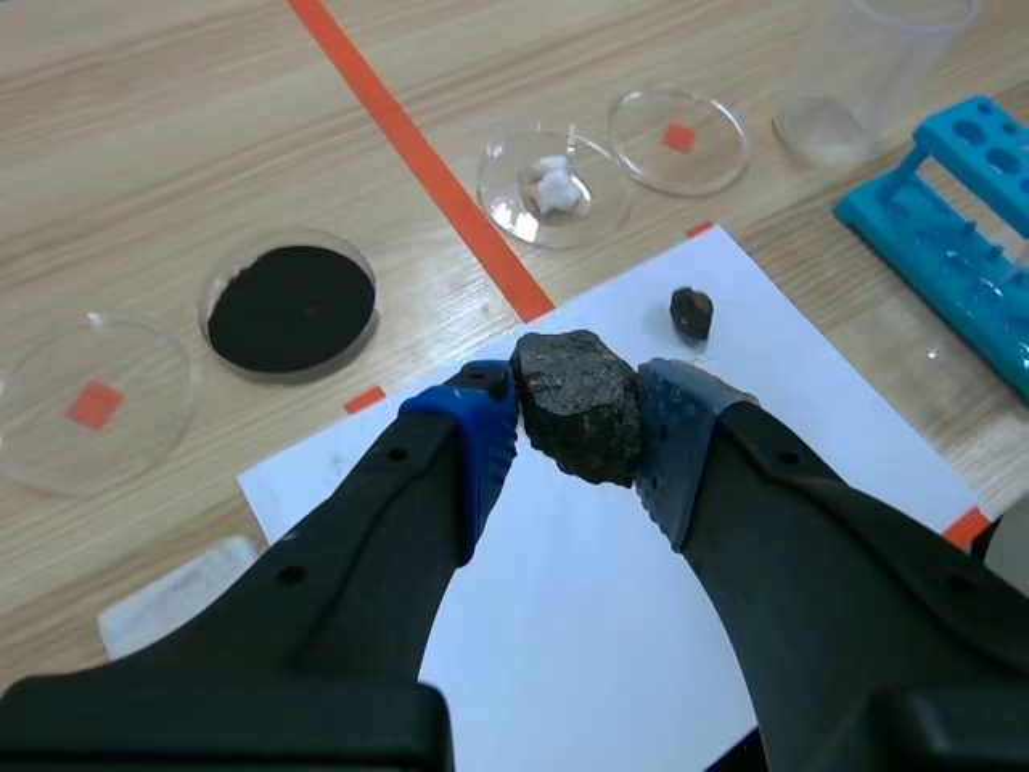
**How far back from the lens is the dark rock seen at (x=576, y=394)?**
Looks like 14.6 centimeters.

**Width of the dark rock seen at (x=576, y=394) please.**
I'd put it at 2.8 centimeters.

